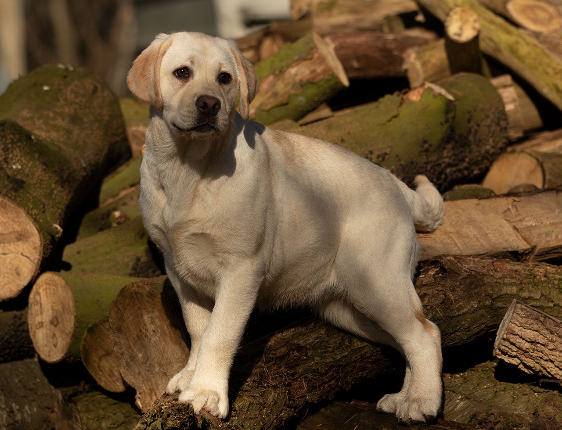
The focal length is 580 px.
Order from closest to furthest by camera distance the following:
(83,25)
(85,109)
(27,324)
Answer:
(27,324) < (85,109) < (83,25)

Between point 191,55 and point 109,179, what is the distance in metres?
4.02

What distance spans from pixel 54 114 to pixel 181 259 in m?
3.53

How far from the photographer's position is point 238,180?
3547 millimetres

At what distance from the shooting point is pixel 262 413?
11.5ft

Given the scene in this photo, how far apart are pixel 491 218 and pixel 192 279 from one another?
2.74 m

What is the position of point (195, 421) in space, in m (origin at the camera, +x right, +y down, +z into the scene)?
(-0.48, 1.16, 3.24)

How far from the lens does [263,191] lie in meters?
3.63

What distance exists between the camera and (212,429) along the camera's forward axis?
10.5ft

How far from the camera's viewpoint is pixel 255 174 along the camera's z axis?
3.60m

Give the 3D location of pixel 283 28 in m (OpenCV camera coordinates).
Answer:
(0.04, -2.85, 8.79)

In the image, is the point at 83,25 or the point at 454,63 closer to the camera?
the point at 454,63

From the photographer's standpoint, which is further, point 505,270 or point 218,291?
point 505,270

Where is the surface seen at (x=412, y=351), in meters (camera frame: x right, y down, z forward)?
(0.88, 0.92, 3.89)

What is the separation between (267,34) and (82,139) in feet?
11.8

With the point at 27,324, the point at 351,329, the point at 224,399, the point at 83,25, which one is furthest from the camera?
the point at 83,25

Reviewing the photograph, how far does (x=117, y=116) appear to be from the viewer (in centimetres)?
720

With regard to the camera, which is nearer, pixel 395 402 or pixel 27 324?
pixel 395 402

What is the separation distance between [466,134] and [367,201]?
270 centimetres

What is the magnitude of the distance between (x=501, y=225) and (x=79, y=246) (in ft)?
13.5

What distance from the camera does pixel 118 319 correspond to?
4.36 meters

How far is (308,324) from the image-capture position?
13.2 ft

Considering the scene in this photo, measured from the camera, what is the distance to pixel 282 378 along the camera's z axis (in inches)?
146
